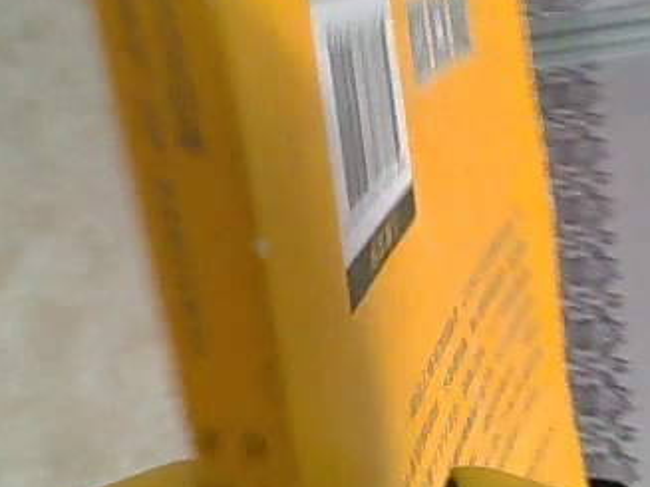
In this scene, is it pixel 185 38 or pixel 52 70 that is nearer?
pixel 185 38

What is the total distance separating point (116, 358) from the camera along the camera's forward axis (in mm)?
604

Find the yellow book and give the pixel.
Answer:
[362,251]

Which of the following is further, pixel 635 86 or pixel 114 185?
pixel 635 86

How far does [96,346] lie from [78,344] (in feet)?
0.065

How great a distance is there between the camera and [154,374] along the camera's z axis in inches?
25.70

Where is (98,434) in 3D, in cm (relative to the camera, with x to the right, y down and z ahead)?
(-16.5, 13.9, 57.5)

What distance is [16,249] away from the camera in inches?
19.95

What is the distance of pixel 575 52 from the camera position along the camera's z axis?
78.2cm

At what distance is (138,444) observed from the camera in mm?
622

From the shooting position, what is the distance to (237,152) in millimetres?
68

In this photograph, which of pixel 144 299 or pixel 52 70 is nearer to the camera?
pixel 52 70

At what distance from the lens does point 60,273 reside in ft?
1.797

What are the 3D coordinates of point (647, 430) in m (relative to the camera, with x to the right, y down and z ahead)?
(0.284, 0.165, 0.691)

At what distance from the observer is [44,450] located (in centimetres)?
51.9

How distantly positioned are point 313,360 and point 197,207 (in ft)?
0.068

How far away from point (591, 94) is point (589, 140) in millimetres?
48

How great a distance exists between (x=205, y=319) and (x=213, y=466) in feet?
0.054
